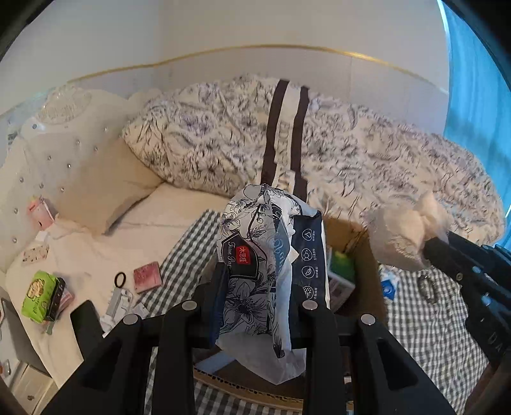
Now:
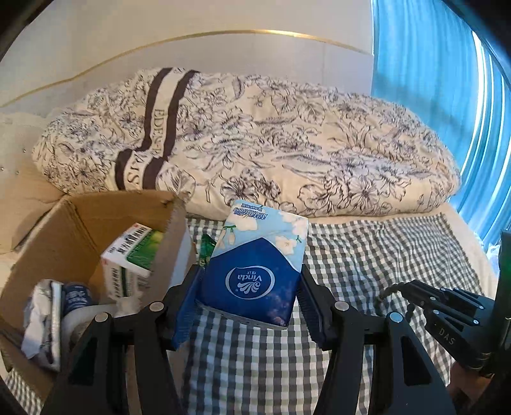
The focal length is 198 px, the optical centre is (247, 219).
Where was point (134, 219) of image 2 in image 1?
hidden
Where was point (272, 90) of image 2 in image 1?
[380, 126]
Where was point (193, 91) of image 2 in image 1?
[315, 112]
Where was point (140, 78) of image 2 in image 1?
[259, 84]
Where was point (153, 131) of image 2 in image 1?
[277, 141]
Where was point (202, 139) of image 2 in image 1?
[327, 162]
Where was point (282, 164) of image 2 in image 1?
[397, 202]
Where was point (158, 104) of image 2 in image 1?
[283, 117]
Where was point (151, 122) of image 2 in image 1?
[276, 133]
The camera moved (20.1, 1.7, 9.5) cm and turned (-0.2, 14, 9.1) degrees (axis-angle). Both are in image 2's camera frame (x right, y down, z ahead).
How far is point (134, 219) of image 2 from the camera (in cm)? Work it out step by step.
Match in image 1: hidden, so can't triangulate
Estimated depth: about 24.4 cm
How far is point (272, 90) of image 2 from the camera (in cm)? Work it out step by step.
Match in image 1: (380, 126)
Lens distortion: too large to triangulate
Estimated depth: about 54.7 cm
